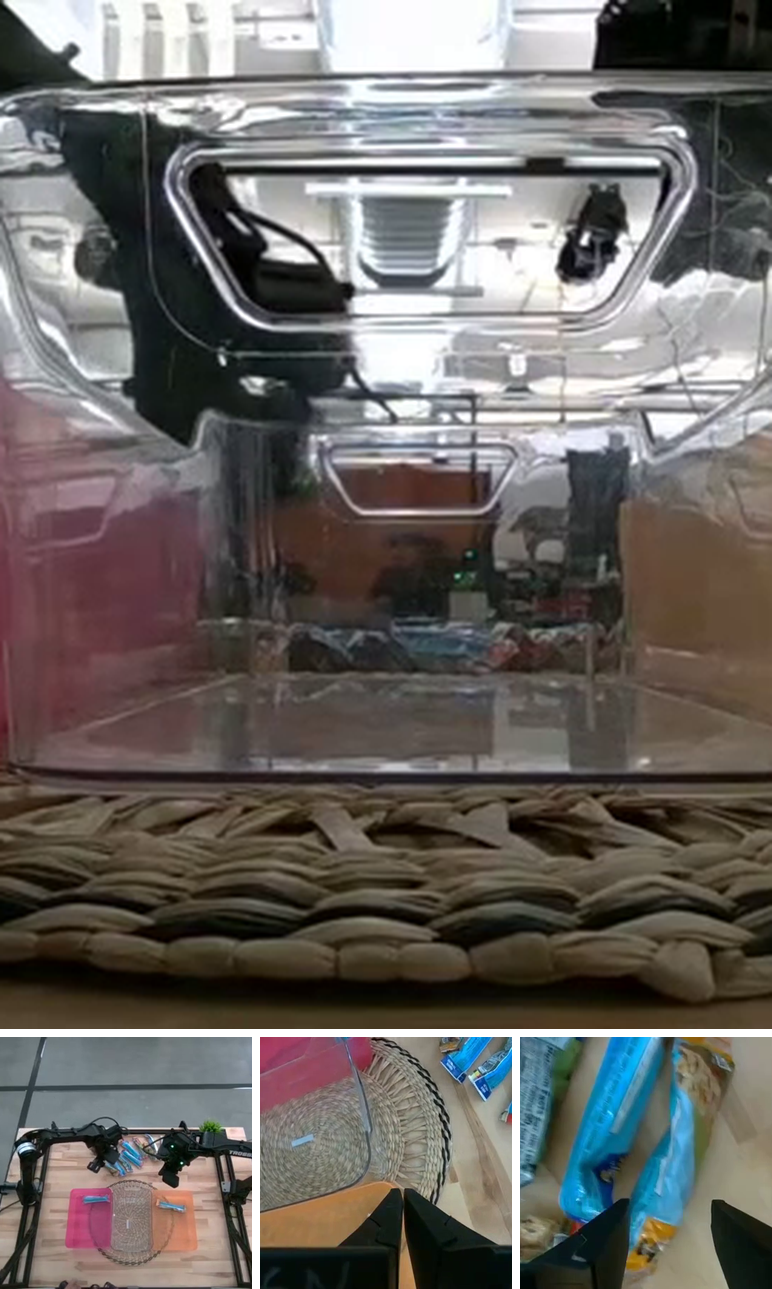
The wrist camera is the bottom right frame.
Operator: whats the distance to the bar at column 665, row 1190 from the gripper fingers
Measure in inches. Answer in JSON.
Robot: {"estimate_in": 0.4}
